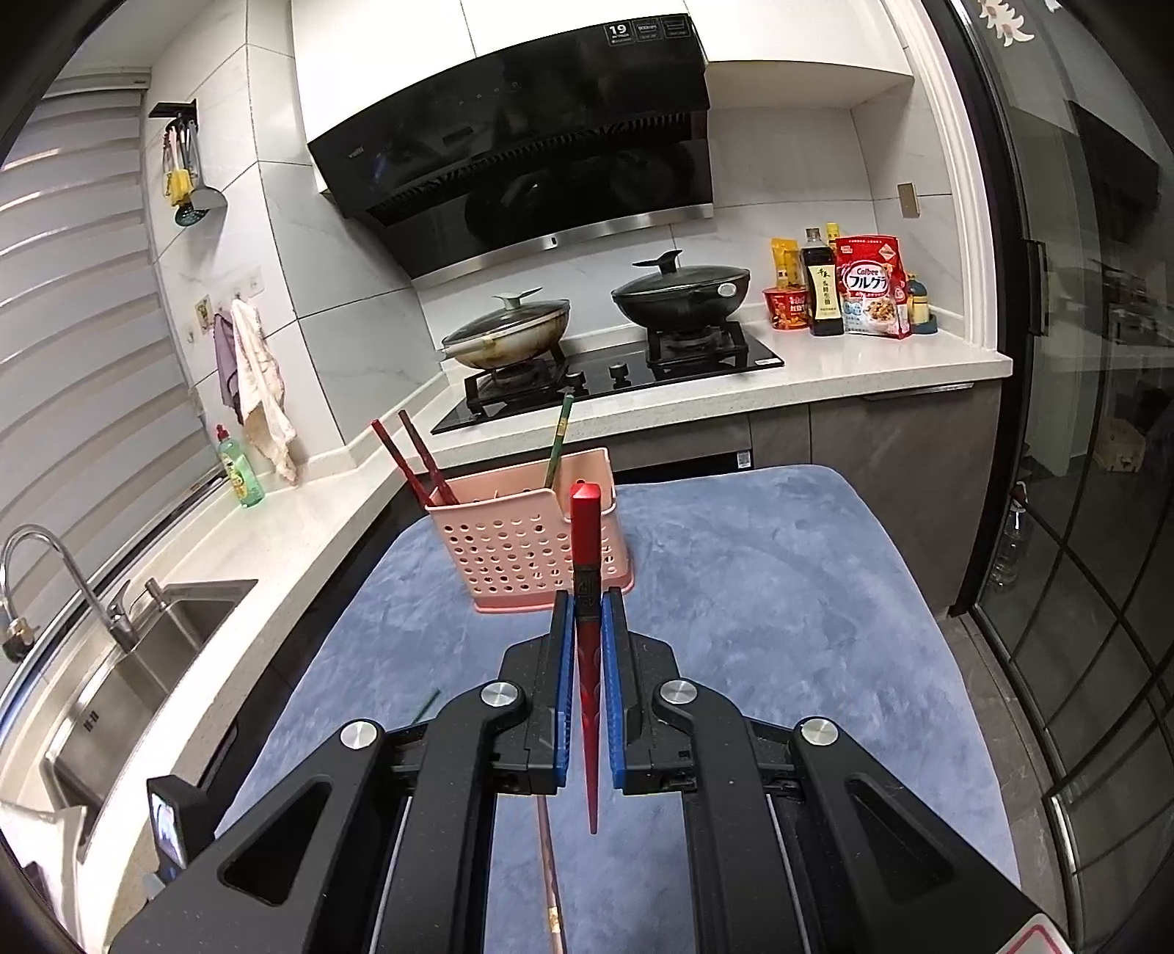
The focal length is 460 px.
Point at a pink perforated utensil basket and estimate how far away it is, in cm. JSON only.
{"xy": [507, 538], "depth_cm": 44.2}
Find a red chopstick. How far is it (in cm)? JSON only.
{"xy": [376, 425], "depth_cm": 38.6}
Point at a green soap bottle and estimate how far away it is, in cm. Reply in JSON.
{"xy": [238, 468], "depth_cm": 88.7}
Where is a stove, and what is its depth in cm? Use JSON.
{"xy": [666, 359], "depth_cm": 98.3}
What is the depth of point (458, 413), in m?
1.027
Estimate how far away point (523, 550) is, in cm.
44.8
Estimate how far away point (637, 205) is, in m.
1.017
